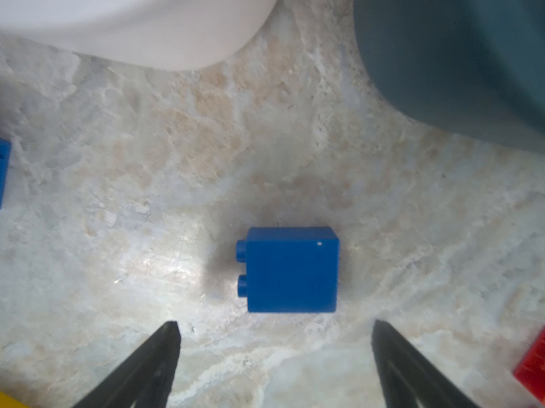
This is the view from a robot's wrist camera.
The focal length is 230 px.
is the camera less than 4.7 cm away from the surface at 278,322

No.

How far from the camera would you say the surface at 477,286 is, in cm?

Around 11.1 cm.

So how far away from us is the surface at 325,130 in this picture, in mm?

Around 97 mm.

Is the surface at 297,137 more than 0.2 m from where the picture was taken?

No.

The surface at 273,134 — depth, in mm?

Around 98 mm.

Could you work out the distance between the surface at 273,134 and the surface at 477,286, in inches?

Around 4.8 in.

